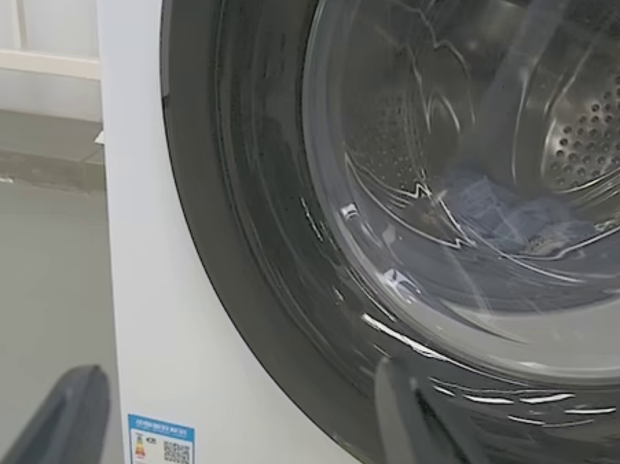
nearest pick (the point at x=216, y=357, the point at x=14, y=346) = The point at x=216, y=357
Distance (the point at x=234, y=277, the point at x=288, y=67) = 5.7 inches
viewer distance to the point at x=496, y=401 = 17.0 inches
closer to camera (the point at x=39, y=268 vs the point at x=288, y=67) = The point at x=288, y=67
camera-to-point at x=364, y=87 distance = 17.3 inches
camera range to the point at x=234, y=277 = 17.9 inches
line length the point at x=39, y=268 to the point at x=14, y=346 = 7.9 inches
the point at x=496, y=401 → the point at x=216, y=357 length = 8.5 inches
